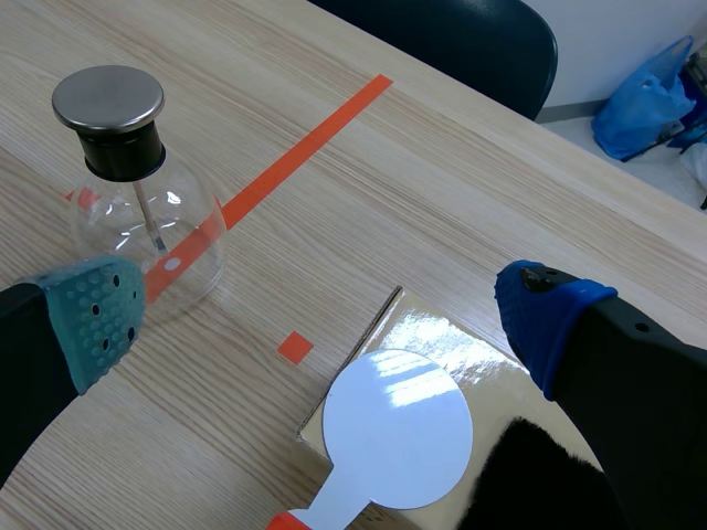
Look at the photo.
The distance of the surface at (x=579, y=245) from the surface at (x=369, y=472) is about 12.9 inches.
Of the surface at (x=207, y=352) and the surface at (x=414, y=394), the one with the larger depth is the surface at (x=207, y=352).
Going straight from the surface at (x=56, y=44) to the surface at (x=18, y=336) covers 20.2 inches.
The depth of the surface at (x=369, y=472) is 7.3 inches.
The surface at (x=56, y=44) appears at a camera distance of 17.6 inches.
